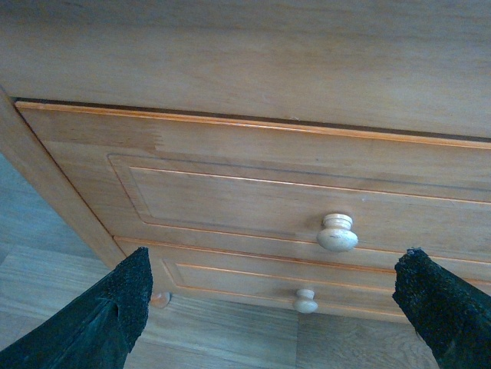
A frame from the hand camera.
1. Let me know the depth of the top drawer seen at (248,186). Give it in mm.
About 184 mm from the camera.
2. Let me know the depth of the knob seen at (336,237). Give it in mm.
About 180 mm from the camera.
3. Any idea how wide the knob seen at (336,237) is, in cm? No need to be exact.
My estimate is 2 cm.
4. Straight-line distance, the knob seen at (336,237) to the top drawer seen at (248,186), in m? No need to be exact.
They're about 0.06 m apart.
